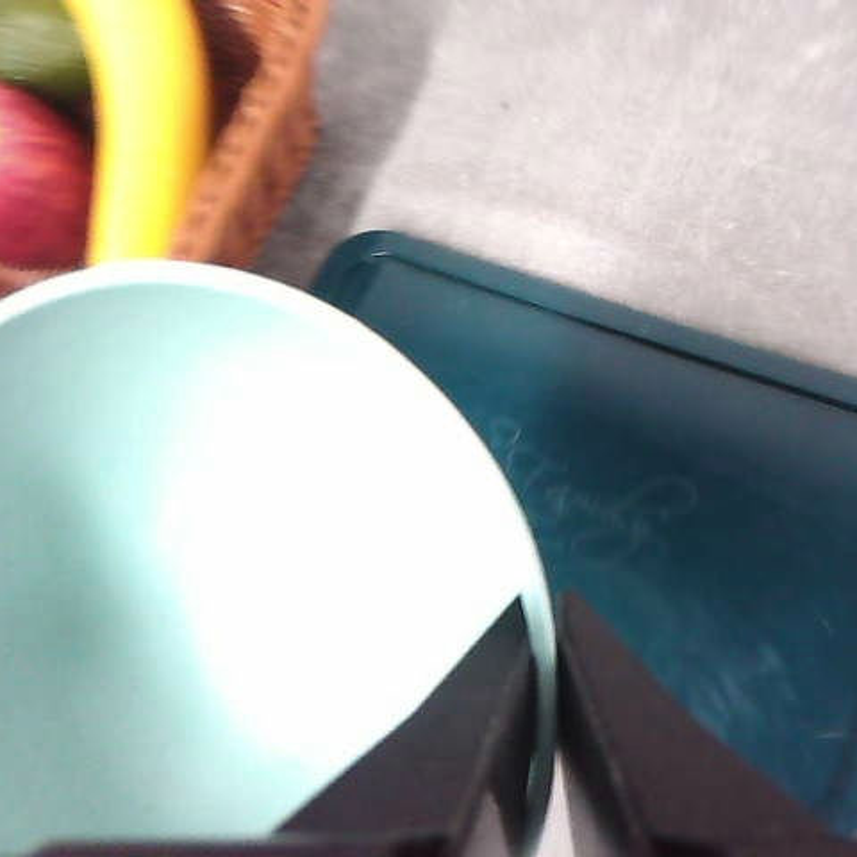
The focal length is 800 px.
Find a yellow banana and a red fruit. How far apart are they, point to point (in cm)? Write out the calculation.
Yellow banana: at (145, 54), depth ≈ 30.5 cm
Red fruit: at (22, 156), depth ≈ 30.9 cm
Difference in the image plane ≈ 6.2 cm
Depth difference = 30.9 - 30.5 = 0.4 cm
Distance = √(difference in the image plane² + depth difference²) = √(6.2² + 0.4²) = 6.2 cm
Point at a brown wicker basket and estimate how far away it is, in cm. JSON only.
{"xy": [249, 141], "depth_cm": 29.4}
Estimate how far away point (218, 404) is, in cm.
14.2
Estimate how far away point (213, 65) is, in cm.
35.1
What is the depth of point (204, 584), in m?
0.156
